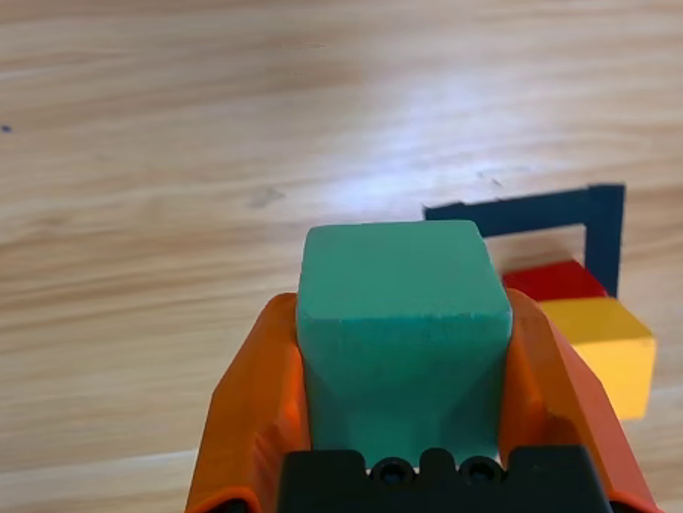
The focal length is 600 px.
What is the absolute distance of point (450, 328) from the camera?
108 millimetres

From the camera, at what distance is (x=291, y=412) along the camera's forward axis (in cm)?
9.8

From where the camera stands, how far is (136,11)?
261 mm

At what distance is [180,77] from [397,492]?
24.1cm

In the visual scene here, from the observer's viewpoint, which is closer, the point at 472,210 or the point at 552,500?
the point at 552,500

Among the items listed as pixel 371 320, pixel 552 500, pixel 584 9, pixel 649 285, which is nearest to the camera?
pixel 552 500

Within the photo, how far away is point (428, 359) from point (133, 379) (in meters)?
0.260

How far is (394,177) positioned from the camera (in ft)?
0.953

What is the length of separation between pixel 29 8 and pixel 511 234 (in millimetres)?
244

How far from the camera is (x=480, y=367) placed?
11.1 cm

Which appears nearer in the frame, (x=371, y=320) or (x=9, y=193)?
(x=371, y=320)

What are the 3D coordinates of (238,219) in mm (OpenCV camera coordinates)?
(-50, -18, 297)

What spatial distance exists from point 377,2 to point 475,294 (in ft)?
0.626

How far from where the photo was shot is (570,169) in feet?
0.955

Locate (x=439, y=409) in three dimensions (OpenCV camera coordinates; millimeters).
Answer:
(19, 30, 116)

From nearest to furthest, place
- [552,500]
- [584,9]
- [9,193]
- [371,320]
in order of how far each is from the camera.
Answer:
[552,500]
[371,320]
[584,9]
[9,193]

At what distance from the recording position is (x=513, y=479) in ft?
0.240

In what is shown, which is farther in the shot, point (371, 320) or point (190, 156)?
point (190, 156)

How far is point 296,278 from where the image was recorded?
30.9cm

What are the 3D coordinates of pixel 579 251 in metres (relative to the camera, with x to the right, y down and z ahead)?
(0.125, -0.003, 0.307)

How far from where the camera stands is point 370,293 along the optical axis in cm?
11.3

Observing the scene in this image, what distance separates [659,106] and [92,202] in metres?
0.277

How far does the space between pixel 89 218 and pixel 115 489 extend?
0.173 m
